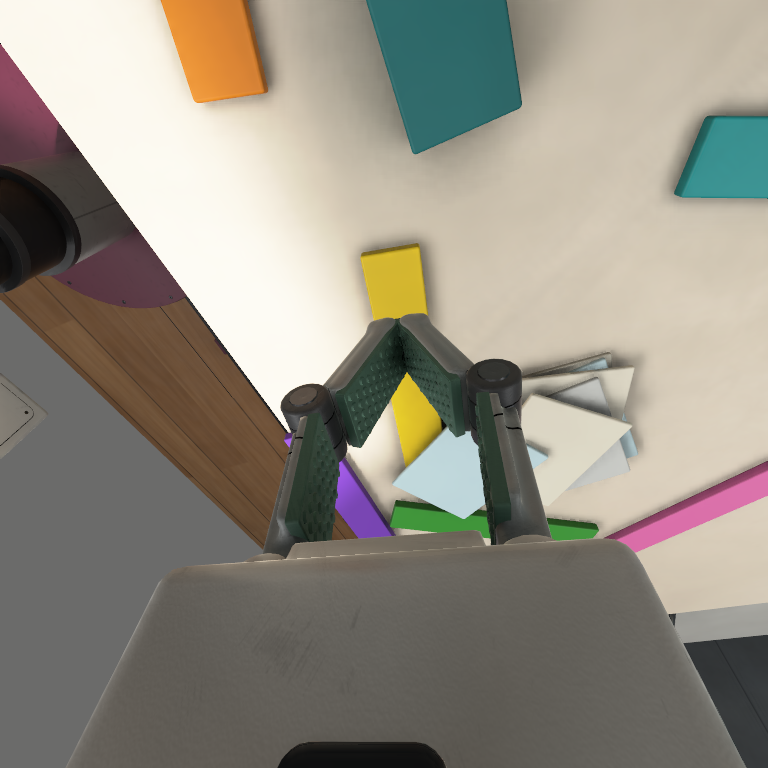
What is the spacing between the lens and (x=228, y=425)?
4.857 ft

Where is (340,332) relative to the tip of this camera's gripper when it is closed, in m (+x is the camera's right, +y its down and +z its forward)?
(-0.046, -0.032, 0.183)

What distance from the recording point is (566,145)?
252 mm

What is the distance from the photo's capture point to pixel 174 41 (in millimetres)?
220

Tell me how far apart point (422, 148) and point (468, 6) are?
5.9 cm

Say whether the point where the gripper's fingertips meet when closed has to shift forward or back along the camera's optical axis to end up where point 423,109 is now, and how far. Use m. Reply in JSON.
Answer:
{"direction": "forward", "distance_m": 0.045}

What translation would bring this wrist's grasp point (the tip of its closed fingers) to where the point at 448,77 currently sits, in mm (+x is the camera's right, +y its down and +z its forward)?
(25, -140, 37)

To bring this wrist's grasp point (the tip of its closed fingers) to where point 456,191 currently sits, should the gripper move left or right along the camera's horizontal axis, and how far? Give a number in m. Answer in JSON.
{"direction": "right", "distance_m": 0.043}

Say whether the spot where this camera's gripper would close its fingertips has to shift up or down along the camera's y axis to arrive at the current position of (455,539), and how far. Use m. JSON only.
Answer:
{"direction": "down", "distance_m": 0.039}

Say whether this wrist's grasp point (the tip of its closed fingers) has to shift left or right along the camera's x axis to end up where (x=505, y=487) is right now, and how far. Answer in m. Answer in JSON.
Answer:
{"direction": "right", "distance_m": 0.018}

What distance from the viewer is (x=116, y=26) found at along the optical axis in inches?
8.83

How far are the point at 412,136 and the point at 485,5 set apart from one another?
0.060m

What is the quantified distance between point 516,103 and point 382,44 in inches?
2.85

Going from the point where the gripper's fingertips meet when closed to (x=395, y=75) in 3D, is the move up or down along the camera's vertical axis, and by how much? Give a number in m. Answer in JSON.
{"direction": "up", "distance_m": 0.141}

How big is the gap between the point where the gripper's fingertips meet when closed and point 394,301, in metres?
0.161

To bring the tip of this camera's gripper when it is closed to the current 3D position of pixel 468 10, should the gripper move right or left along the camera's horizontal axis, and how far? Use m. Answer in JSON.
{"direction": "right", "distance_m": 0.031}

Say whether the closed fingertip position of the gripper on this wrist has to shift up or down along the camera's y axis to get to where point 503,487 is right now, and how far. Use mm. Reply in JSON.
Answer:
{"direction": "down", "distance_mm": 35}

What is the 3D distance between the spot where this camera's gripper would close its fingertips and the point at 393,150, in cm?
17.3

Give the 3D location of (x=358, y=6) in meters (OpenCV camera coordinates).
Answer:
(-0.014, -0.210, 0.216)

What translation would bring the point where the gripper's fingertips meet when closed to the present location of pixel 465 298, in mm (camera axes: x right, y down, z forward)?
(59, -57, 160)
